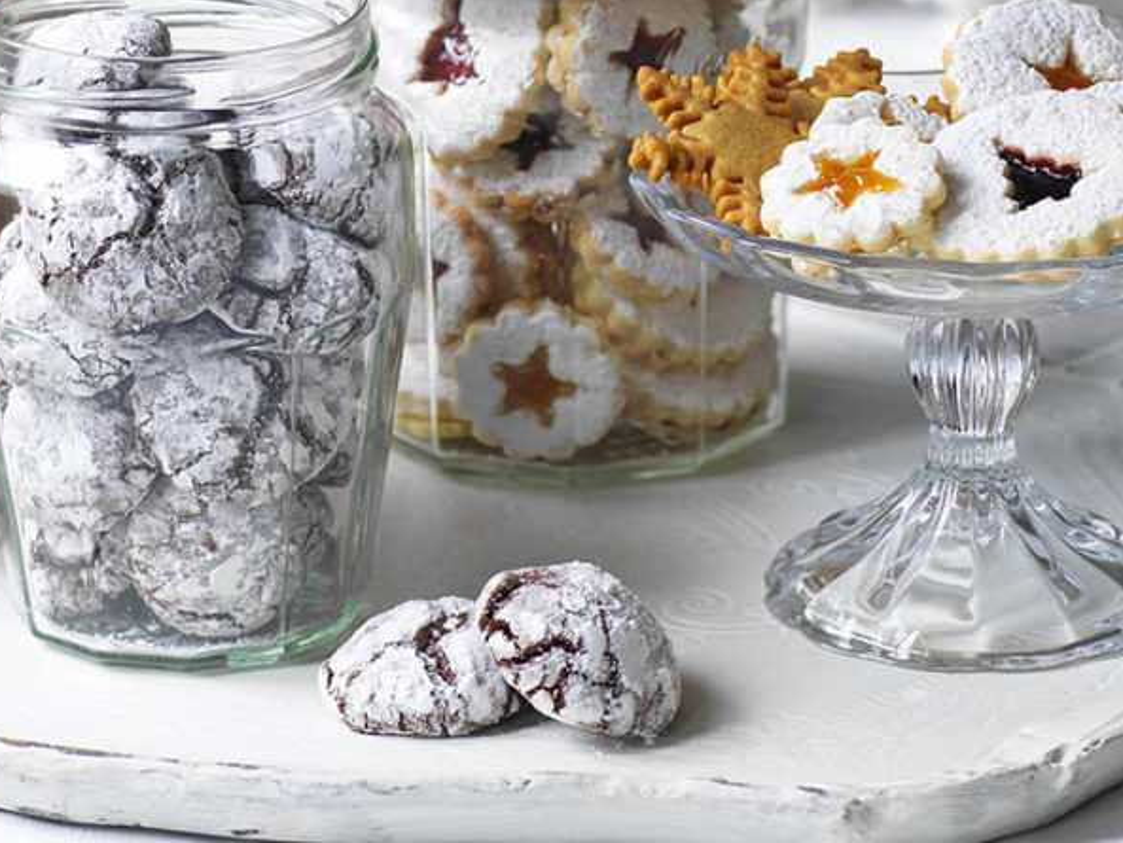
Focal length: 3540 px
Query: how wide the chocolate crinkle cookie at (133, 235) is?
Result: 3.3 cm
